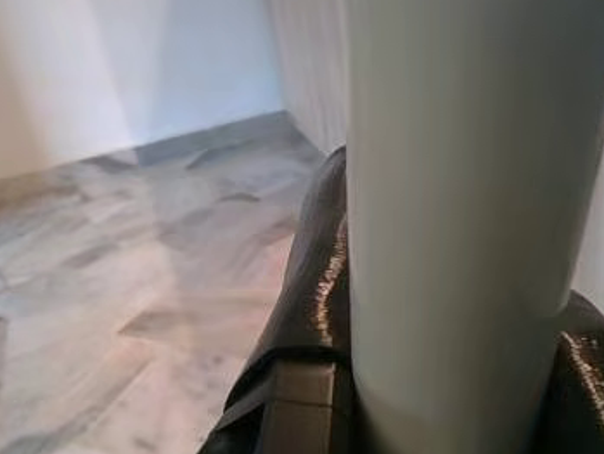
depth of the surface at (147,441)
Use a full sentence.
From where the picture was taken, the surface at (147,441) is about 1221 mm away.
The surface at (414,395) is how far from the camera? Use a full sentence.
Relative to the camera, the surface at (414,395) sits at a depth of 65 mm.
If I'm looking through this camera, how far away is the surface at (326,347)? Use a full sentence.
The distance from the camera to the surface at (326,347) is 70 mm.
From this vantage point, how far off is the surface at (544,312)? Use a full sentence.
The surface at (544,312) is at a depth of 61 mm.
What is the distance between the surface at (147,441) and the surface at (407,361), measured point to point? Use a full sentence.
Between the surface at (147,441) and the surface at (407,361), the distance is 1240 mm.
